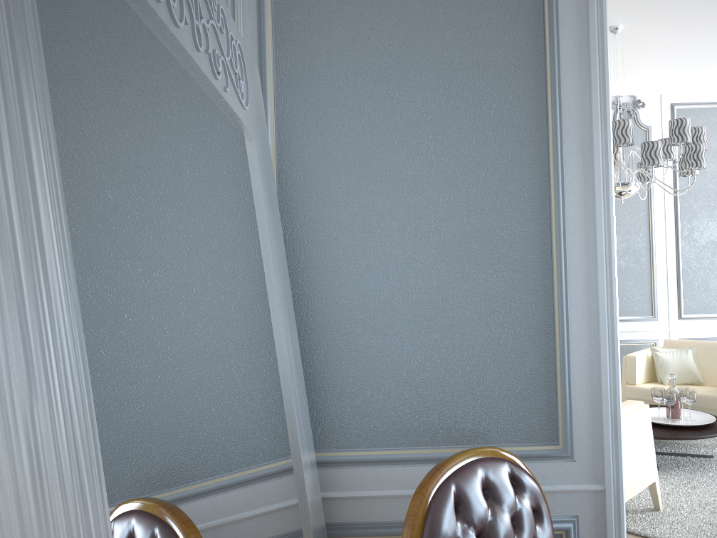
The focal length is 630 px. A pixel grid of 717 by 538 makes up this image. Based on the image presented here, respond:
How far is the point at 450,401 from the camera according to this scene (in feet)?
5.64

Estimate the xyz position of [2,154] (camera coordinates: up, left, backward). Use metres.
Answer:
(0.06, 0.19, -0.34)

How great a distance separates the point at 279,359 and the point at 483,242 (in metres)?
0.67

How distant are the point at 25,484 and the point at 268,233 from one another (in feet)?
3.63

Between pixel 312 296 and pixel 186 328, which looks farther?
pixel 312 296

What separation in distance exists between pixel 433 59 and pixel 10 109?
1.50 metres

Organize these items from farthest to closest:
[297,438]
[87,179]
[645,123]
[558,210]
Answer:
[645,123] → [558,210] → [297,438] → [87,179]

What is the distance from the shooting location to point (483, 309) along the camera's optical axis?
1.72 metres

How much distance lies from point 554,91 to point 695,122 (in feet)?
14.5

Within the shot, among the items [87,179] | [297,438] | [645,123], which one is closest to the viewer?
[87,179]

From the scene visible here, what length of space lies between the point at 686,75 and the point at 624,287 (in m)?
1.80

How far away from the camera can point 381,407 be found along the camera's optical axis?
5.64ft

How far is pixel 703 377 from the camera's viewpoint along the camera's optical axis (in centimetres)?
480

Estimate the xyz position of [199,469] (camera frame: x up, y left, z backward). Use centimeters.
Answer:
(-21, 17, -67)

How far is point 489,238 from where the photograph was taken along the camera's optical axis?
1.72 meters

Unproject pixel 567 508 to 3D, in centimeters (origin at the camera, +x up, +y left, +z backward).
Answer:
(-65, -56, -172)

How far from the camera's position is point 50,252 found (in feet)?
1.26

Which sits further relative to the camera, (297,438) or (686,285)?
(686,285)

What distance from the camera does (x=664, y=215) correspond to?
537 centimetres

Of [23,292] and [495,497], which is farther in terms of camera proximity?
[495,497]

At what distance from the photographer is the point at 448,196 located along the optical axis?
172 centimetres

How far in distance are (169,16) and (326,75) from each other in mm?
979

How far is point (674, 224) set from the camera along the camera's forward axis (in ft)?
17.6
